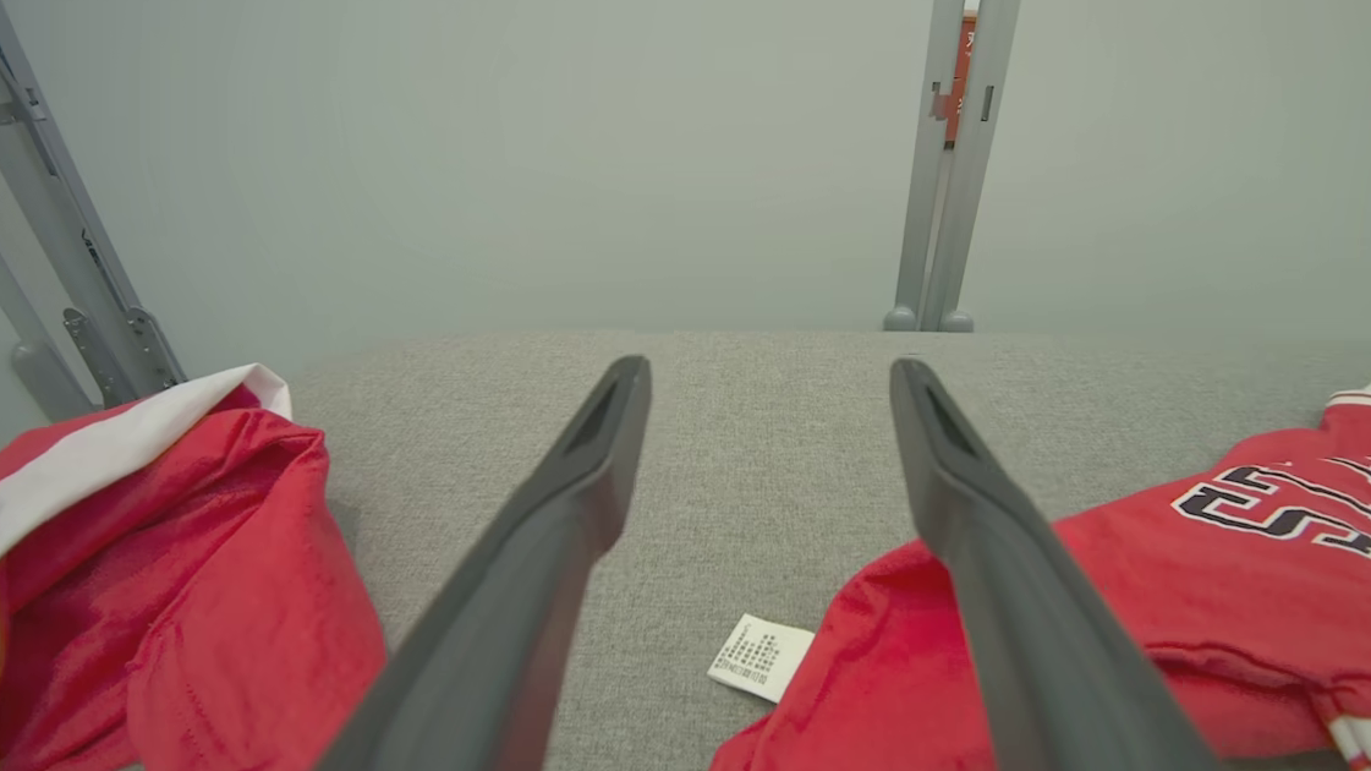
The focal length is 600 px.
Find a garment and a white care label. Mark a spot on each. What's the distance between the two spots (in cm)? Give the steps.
Garment: at (1309, 574), depth ≈ 20.0 cm
White care label: at (760, 656), depth ≈ 20.9 cm
Gap across the image ≈ 19.3 cm
Depth gap = 20.9 - 20.0 = 0.9 cm
Straight-line distance = sqrt(gap across the image^2 + depth gap^2) = sqrt(19.3^2 + 0.9^2) = 19.3 cm
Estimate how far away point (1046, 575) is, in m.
0.067
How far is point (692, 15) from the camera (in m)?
0.591
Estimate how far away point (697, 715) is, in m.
0.195
